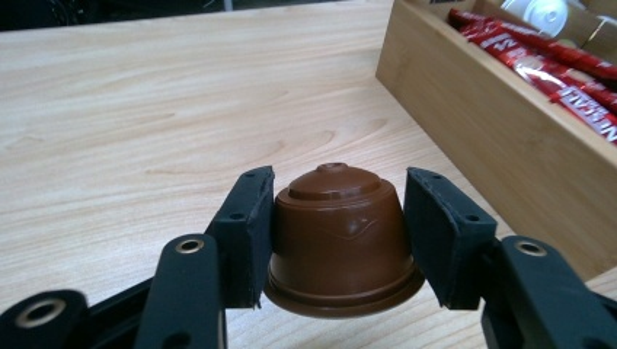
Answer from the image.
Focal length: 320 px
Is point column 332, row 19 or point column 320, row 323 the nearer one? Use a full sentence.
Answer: Weighing point column 332, row 19 against point column 320, row 323 for camera distance, the nearer is point column 320, row 323.
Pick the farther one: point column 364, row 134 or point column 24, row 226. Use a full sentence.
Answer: Comparing point column 364, row 134 with point column 24, row 226, the object at greater depth is point column 364, row 134.
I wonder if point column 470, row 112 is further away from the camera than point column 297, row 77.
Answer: no
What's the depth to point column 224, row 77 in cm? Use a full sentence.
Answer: In camera coordinates, point column 224, row 77 has a depth of 29.4 centimeters.
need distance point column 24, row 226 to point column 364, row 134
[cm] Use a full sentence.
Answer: From point column 24, row 226 to point column 364, row 134 it is 23.4 centimeters.
